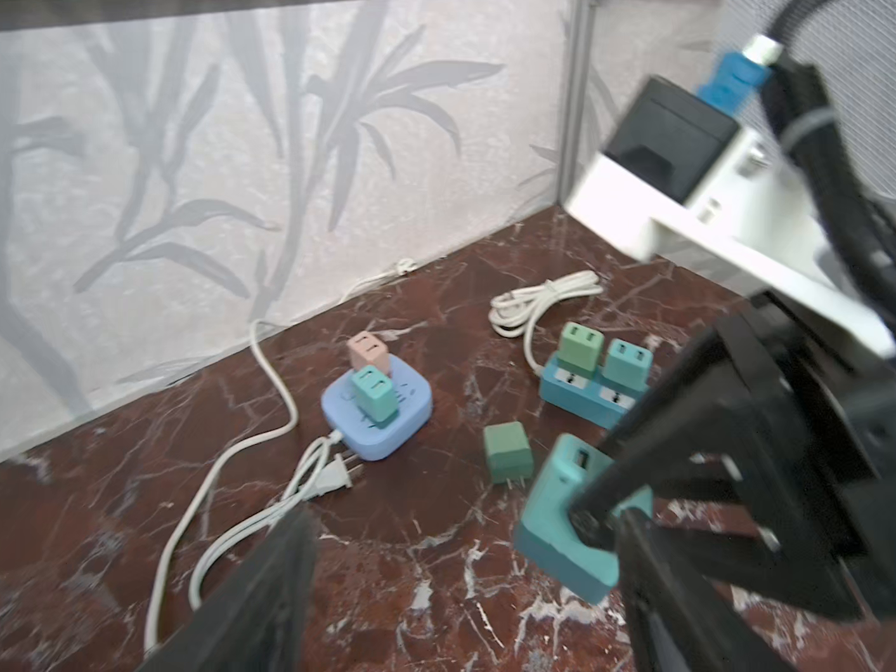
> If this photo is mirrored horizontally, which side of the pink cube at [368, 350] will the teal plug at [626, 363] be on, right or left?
left
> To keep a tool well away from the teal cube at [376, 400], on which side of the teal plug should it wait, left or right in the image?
right
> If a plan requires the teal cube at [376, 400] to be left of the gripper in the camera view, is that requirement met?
yes
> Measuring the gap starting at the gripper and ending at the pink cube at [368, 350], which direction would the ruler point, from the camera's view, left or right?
left
